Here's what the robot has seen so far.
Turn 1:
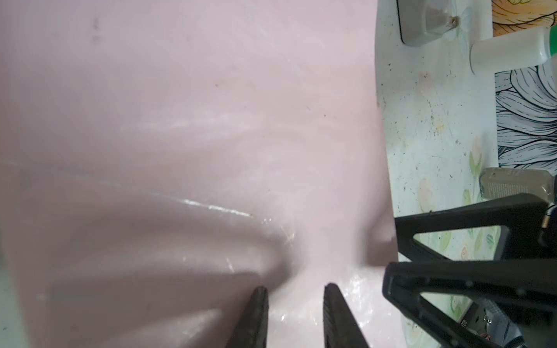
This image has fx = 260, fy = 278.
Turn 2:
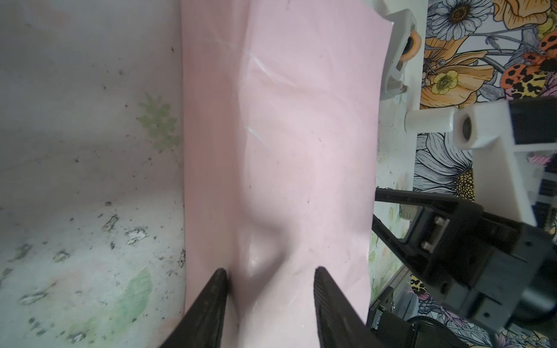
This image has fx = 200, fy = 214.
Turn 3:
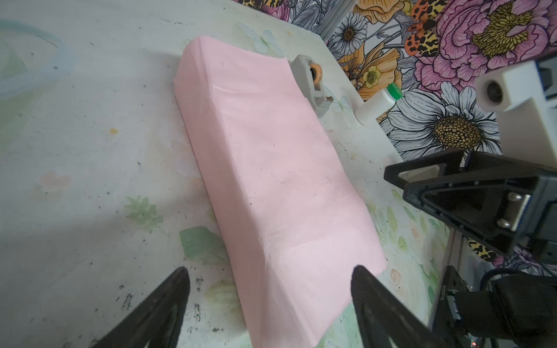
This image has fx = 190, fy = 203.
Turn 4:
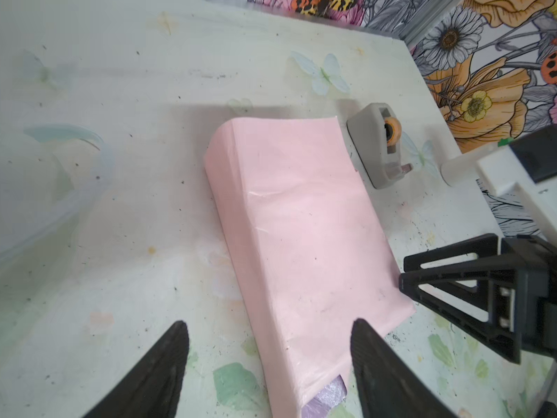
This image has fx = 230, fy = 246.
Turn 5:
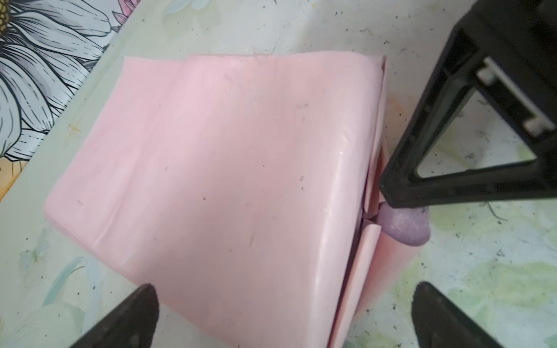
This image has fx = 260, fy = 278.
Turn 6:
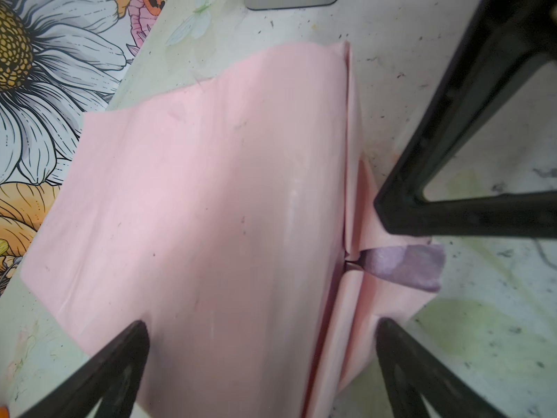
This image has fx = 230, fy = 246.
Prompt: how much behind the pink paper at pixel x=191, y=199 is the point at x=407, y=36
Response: My estimate is 46mm.

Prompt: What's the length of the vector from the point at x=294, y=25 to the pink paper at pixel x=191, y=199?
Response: I get 192mm.

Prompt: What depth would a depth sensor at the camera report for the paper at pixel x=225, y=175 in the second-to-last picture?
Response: Close to 141mm.

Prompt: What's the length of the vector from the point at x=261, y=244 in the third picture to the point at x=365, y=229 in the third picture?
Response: ~118mm

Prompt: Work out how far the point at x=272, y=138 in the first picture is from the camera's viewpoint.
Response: Close to 89mm.

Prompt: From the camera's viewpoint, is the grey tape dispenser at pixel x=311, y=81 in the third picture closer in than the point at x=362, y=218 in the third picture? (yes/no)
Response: No

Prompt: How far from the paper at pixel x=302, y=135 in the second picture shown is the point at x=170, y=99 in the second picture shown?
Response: Around 94mm, point to point.

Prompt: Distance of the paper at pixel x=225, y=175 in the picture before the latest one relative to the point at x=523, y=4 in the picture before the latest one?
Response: They're about 132mm apart.

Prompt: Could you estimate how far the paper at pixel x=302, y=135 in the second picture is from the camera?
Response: Roughly 101mm.

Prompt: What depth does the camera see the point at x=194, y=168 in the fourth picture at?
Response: It's about 251mm away.

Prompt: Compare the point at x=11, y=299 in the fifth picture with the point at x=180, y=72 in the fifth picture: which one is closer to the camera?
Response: Should be the point at x=180, y=72 in the fifth picture.

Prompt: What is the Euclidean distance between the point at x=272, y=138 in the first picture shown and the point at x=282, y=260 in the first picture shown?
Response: About 43mm.

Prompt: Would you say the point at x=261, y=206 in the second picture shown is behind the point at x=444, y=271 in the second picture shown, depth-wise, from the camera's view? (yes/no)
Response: No

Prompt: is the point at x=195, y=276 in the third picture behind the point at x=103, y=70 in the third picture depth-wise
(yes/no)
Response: No

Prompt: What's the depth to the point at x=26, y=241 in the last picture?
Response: Roughly 381mm.

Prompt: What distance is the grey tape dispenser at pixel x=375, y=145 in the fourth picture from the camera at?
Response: It's about 356mm away.

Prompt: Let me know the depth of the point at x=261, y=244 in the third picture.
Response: Close to 140mm.

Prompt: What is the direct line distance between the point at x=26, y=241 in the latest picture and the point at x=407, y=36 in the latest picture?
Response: Around 592mm.

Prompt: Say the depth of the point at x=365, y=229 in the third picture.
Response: It's about 198mm away.

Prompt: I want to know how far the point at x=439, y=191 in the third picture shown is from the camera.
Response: It's roughly 165mm from the lens.

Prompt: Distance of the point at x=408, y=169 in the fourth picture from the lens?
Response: Somewhere near 358mm.

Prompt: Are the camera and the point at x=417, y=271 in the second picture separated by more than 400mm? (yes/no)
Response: No

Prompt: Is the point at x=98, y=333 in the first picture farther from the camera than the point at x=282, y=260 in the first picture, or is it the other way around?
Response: The point at x=282, y=260 in the first picture, by depth.

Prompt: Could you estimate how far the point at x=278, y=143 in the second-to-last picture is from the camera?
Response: It's 131mm away.

